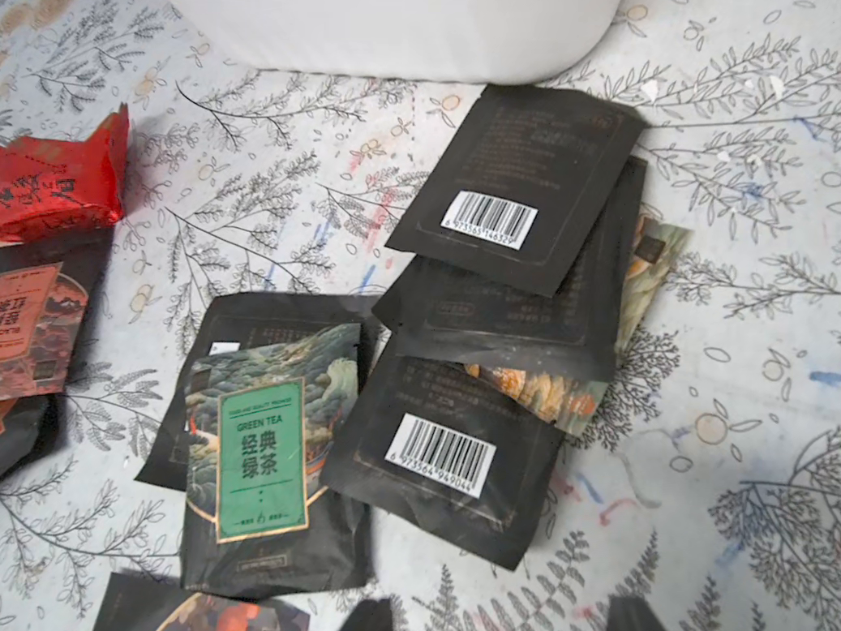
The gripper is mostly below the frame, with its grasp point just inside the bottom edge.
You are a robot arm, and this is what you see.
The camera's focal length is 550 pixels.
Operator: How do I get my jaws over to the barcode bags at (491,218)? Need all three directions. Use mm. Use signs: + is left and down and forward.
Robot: 4, -28, 134
